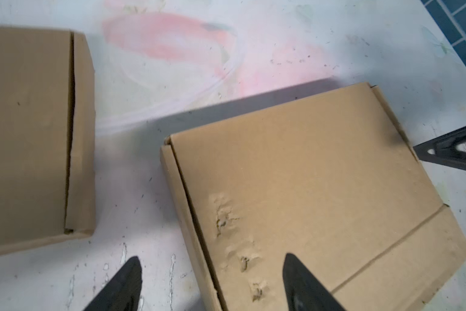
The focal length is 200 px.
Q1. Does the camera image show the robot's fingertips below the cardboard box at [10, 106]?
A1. Yes.

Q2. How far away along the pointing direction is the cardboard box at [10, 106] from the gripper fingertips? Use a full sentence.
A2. The gripper's remaining advance to be level with the cardboard box at [10, 106] is 8.8 cm.

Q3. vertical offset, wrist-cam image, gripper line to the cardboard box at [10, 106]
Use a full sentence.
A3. Viewed through the wrist-mounted camera, the cardboard box at [10, 106] is displaced vertically from the gripper's boresight by 4.4 cm up.

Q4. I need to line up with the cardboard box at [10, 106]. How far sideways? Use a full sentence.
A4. Measured left/right from the fingertips, the cardboard box at [10, 106] sits 14.6 cm to the left.

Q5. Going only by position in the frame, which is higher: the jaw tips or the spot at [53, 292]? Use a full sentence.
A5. In the frame, the jaw tips appear higher than the spot at [53, 292].

